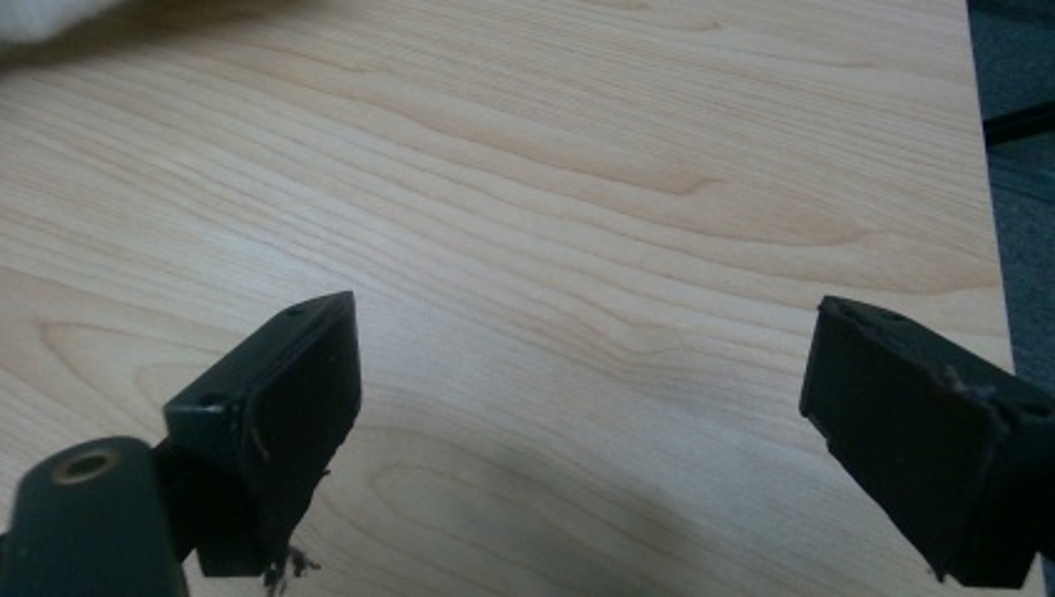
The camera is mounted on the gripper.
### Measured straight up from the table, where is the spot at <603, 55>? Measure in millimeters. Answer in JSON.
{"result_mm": 0}

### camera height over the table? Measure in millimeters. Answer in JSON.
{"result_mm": 128}

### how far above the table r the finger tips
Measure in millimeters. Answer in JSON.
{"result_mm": 30}

